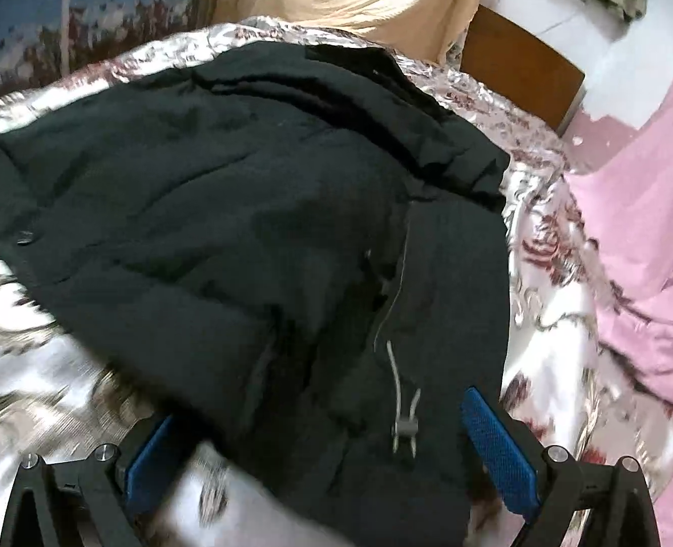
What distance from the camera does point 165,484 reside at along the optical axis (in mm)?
66

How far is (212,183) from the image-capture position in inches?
5.90

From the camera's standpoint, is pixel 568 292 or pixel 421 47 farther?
pixel 421 47

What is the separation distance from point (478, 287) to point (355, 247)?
0.413 ft

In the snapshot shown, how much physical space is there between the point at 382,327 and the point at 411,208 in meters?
0.165

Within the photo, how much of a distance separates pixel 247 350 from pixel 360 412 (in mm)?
56

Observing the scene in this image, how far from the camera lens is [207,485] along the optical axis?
0.078 metres

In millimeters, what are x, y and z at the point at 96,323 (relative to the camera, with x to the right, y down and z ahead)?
(-78, 14, 79)

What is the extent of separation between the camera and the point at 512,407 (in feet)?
0.497

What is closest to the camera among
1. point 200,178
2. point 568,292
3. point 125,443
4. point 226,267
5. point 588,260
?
point 125,443

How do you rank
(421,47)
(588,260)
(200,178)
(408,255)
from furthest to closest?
(421,47), (588,260), (408,255), (200,178)

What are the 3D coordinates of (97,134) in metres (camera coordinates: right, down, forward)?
(-0.166, -0.103, 0.155)

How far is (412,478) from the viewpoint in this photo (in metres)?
0.101

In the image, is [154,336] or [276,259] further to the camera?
[276,259]

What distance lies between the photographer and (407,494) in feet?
0.308

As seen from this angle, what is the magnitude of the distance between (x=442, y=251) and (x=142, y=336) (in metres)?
0.224

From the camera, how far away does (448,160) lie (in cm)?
35.4

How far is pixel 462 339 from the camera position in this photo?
0.599 feet

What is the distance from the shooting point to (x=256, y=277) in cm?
10.7

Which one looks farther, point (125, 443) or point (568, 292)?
point (568, 292)

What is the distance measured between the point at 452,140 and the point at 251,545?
45.4 cm

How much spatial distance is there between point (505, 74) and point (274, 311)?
1900 mm

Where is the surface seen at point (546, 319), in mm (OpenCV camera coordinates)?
(199, 39, 244)
